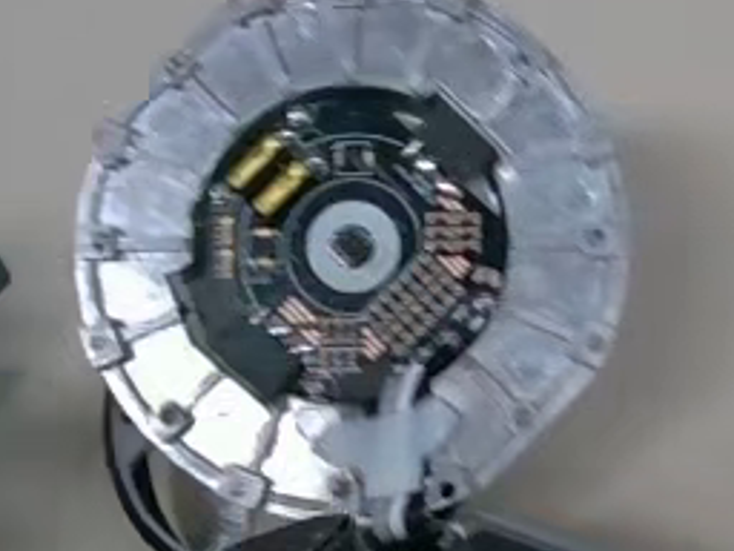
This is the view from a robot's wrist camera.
the lid located at (354, 228) how wide
In cm, please. 8.8
Quick one: depth of the lid located at (354, 228), in cm? 18.3
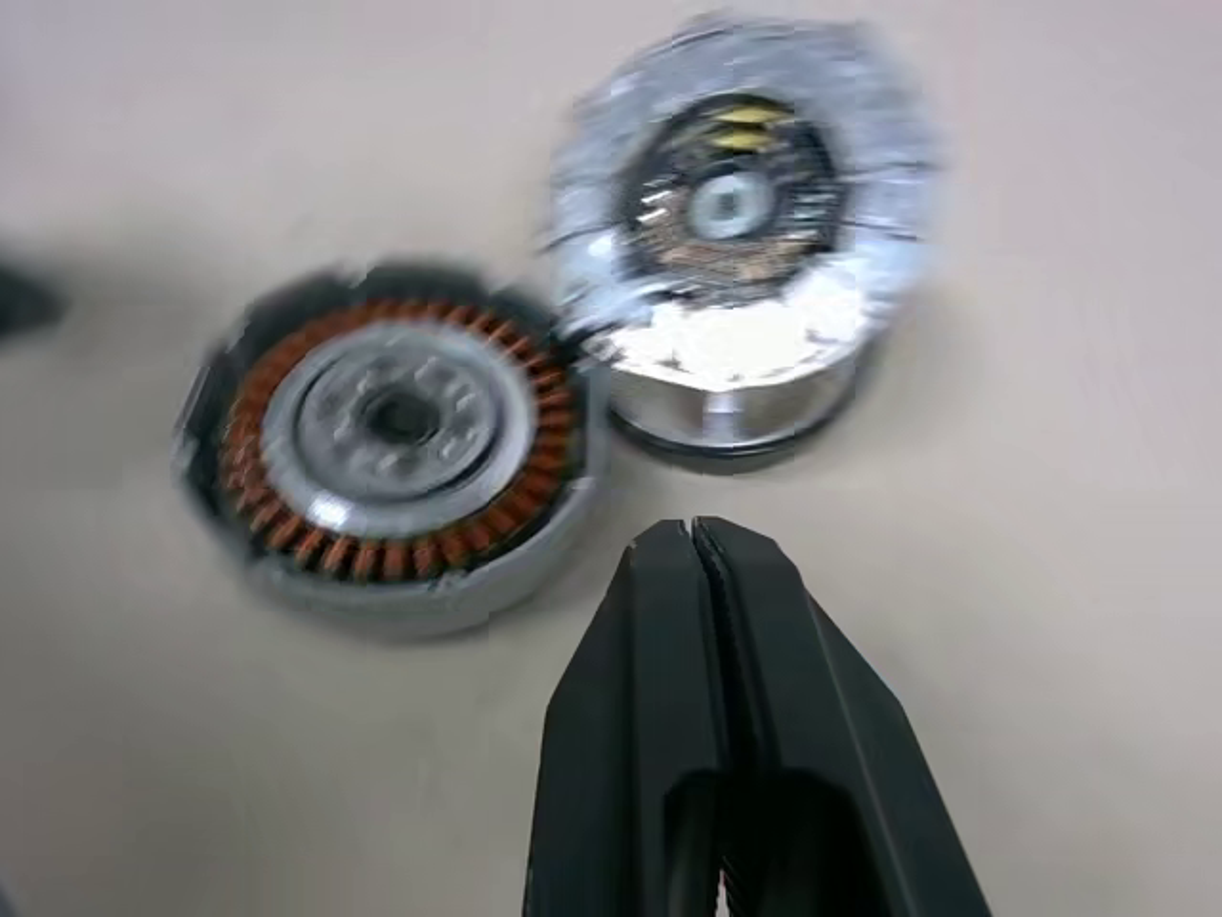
the copper-wound round motor housing located at (392, 434) how wide
In cm, please. 9.1
Quick one: depth of the copper-wound round motor housing located at (392, 434), in cm? 16.7
